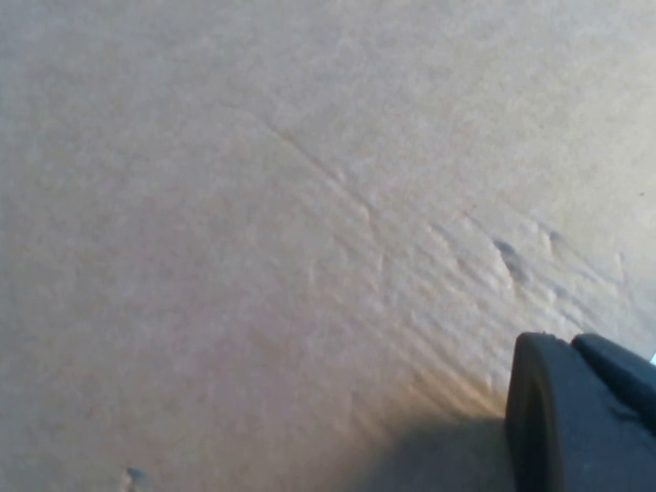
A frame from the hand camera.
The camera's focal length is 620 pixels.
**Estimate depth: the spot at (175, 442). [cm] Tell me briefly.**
About 10.5 centimeters.

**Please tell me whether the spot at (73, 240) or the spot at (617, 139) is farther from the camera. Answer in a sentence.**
The more distant is the spot at (617, 139).

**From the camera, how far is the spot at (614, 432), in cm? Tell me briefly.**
Approximately 8.1 centimeters.

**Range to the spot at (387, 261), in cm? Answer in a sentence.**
The spot at (387, 261) sits about 13.3 centimeters away.

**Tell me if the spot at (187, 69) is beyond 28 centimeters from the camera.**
no

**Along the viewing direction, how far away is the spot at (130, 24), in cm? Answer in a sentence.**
It's 14.9 centimeters away.

